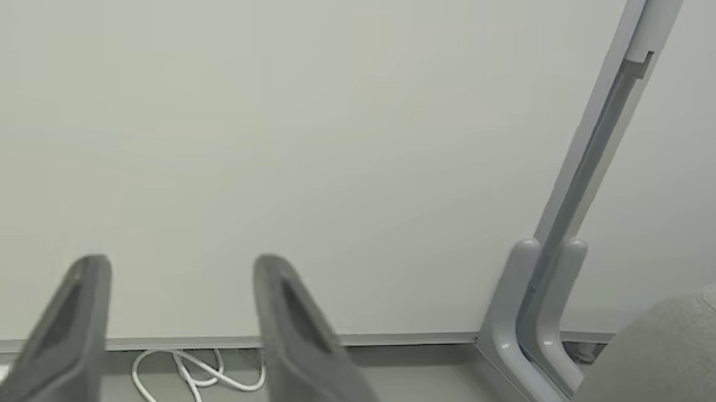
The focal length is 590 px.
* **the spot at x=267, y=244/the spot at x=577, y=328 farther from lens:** The spot at x=577, y=328
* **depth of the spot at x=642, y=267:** 101cm
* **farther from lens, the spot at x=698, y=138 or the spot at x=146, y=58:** The spot at x=698, y=138
